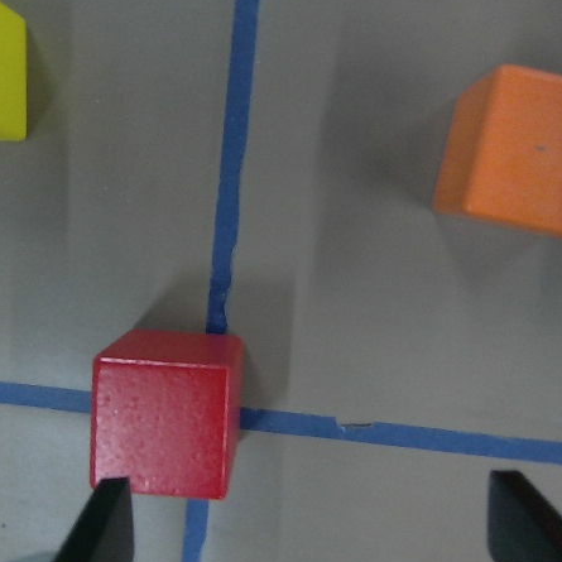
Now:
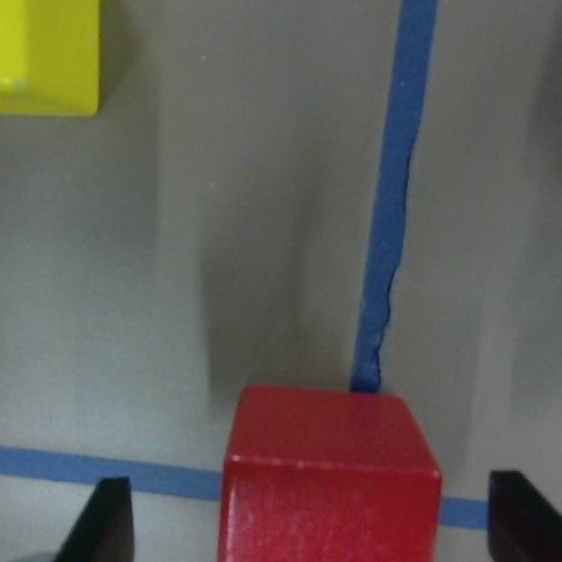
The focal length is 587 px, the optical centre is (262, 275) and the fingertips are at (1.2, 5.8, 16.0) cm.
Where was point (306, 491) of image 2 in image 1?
[146, 379]
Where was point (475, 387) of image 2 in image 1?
[292, 330]
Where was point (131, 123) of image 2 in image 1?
[49, 146]
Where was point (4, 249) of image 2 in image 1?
out of view
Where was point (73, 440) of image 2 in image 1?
[11, 372]
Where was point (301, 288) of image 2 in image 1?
[169, 261]
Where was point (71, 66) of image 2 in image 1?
[3, 107]
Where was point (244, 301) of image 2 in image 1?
[130, 271]
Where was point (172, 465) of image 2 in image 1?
[83, 390]
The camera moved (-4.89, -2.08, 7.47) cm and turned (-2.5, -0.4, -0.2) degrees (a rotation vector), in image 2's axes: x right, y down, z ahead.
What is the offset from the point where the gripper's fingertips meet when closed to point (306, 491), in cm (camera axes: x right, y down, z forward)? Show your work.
In image 1: (146, 379)
Lens distortion: small
Corrected for the turn = (146, 379) rotated by (2.5, 0.4, 0.2) degrees = (151, 352)
Disparity in x = 151 - 306 = -155 px
Pixels from centre = 151 - 262 = -111 px
Depth = (focal length × move right - pixels from centre × move ahead) / disparity = (587 × (-4.89) - (-111) × 7.47) / (-155) = (-2870.43 - (-829.17)) / (-155) = -2041.26 / (-155) = 13.2 cm
Right of the camera = (x - centre x) × depth / focal length = (306 - 262) × 13.2 / 587 = 1.0 cm
Down from the camera = (y - centre y) × depth / focal length = (491 - 275) × 13.2 / 587 = 4.9 cm
From the fingertips = (right, down, depth) - fingertips = (1.0, 4.9, 13.2) - (1.2, 5.8, 16.0) = (-0.2, -0.9, -2.8) cm
Between the fingers? maybe
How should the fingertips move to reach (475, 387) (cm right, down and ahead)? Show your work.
In image 1: (292, 330)
Lens distortion: small
Corrected for the turn = (292, 330) rotated by (2.5, 0.4, 0.2) degrees = (296, 304)
Disparity in x = 296 - 475 = -179 px
Pixels from centre = 296 - 262 = 34 px
Depth = (focal length × move right - pixels from centre × move ahead) / disparity = (587 × (-4.89) - 34 × 7.47) / (-179) = (-2870.43 - 253.98) / (-179) = -3124.41 / (-179) = 17.5 cm
Right of the camera = (x - centre x) × depth / focal length = (475 - 262) × 17.5 / 587 = 6.4 cm
Down from the camera = (y - centre y) × depth / focal length = (387 - 275) × 17.5 / 587 = 3.3 cm
From the fingertips = (right, down, depth) - fingertips = (6.4, 3.3, 17.5) - (1.2, 5.8, 16.0) = (5.2, -2.5, 1.5) cm
Between the fingers? no
